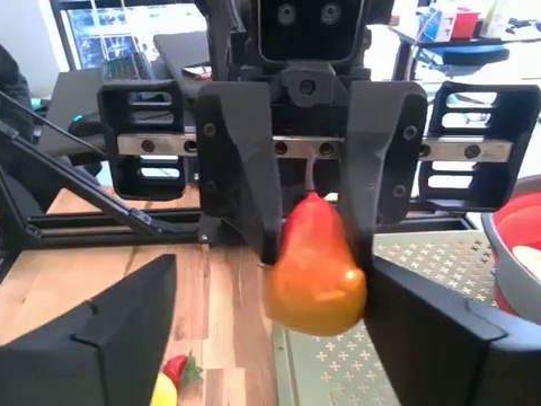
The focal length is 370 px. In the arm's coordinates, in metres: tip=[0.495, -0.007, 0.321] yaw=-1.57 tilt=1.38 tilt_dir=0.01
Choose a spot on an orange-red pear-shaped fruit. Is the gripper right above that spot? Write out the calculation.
Orange-red pear-shaped fruit: at (313, 271)
Where the gripper would land: (272, 264)
Offset right in the picture ~ 0.009 m
Offset up in the picture ~ -0.017 m
Picture right, in the arm's axes = (cos(yaw), sin(yaw)) = (cos(-1.57), sin(-1.57)) = (0.001, -1.000)
Picture up, in the arm's axes = (-sin(yaw), cos(yaw)) = (1.000, 0.001)
Move = offset right * picture right + offset up * picture up = 0.009 * (0.001, -1.000) + (-0.017) * (1.000, 0.001) = (-0.017, -0.009) m
New position = tip + move = (0.495, -0.007) + (-0.017, -0.009) = (0.478, -0.016) m
Distance to move = sqrt((-0.017)**2 + (-0.009)**2) = 0.019 m
Lined up (within 0.02 m)? 0.019 < 0.02, so yes
